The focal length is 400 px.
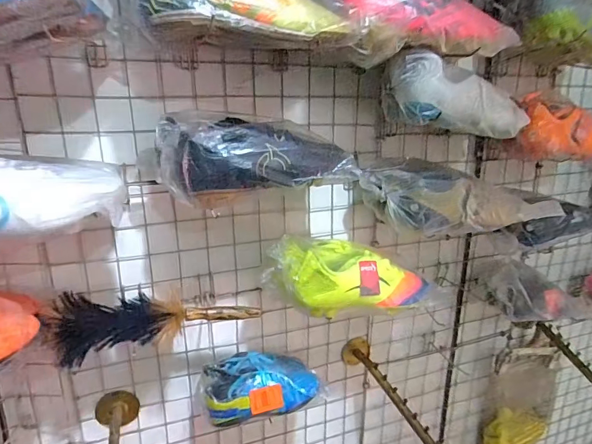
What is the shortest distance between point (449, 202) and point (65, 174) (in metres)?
0.557

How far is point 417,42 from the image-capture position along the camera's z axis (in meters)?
0.570

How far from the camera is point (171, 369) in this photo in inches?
30.01

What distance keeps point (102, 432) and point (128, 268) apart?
32.8cm

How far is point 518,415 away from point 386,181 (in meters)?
0.873

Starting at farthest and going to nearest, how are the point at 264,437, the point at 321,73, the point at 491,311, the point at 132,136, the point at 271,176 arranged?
1. the point at 491,311
2. the point at 264,437
3. the point at 321,73
4. the point at 132,136
5. the point at 271,176

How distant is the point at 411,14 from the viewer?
547 mm

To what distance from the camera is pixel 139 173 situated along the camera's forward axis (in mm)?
645

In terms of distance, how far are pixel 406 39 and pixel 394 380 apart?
0.753 metres

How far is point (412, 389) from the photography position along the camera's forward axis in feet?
3.222

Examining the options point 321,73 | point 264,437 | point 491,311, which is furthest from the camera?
point 491,311

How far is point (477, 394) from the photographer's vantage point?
3.543ft

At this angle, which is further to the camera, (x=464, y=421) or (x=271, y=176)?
(x=464, y=421)

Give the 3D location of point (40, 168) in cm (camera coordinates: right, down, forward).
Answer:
(-29.6, -6.2, 46.2)

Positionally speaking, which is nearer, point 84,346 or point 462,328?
point 84,346

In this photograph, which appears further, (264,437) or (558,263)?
(558,263)

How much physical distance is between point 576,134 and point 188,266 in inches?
29.52

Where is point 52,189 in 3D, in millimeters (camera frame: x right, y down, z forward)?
(-272, -36, 445)

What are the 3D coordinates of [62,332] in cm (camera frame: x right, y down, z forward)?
(-31.1, 14.7, 53.0)

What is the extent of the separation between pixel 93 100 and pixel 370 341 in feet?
2.403

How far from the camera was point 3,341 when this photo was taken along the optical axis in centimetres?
46.4

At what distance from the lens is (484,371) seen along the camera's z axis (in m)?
1.061

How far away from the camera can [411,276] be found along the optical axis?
703mm
